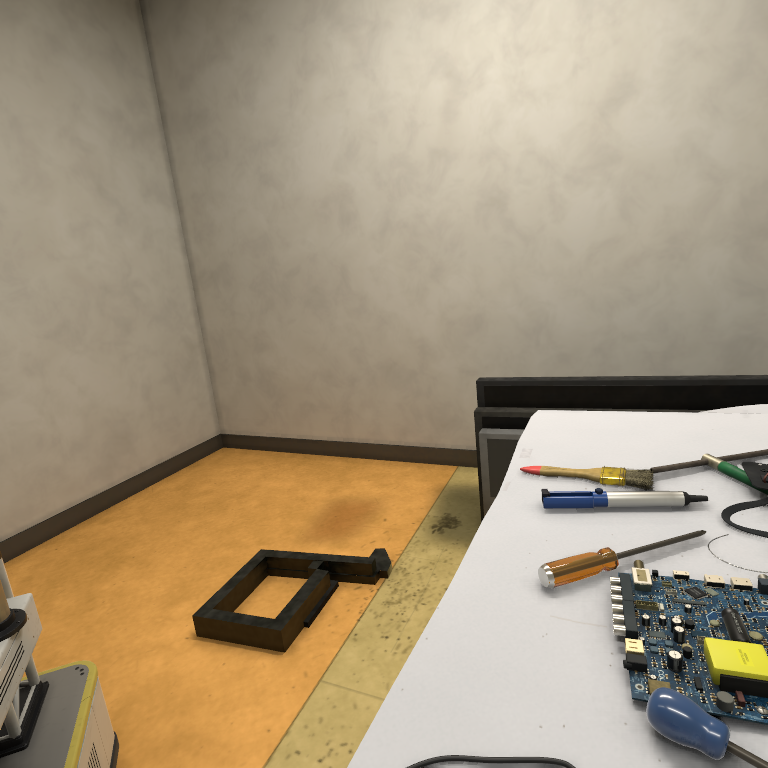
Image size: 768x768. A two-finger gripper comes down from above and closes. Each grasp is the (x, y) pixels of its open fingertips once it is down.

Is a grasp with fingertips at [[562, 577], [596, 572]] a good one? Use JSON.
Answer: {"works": false, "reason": "too_narrow"}

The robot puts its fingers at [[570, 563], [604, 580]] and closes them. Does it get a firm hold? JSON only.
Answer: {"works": true}

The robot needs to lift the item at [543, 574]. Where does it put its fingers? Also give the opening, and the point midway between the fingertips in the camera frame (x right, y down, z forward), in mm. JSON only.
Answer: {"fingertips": [[535, 582], [623, 568]], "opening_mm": 90, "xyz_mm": [191, 187, 515]}

